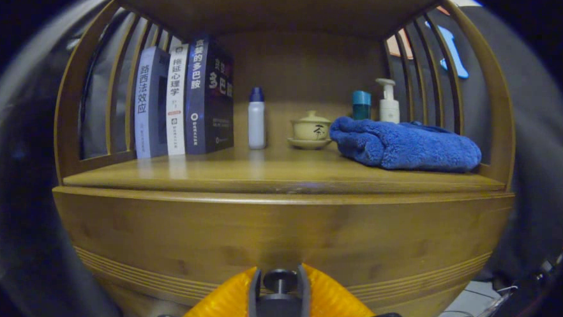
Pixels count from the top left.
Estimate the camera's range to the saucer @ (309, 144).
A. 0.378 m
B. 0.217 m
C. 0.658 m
A.
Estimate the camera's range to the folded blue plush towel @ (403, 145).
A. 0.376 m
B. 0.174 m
B.
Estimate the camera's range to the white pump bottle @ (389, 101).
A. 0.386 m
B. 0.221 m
A.
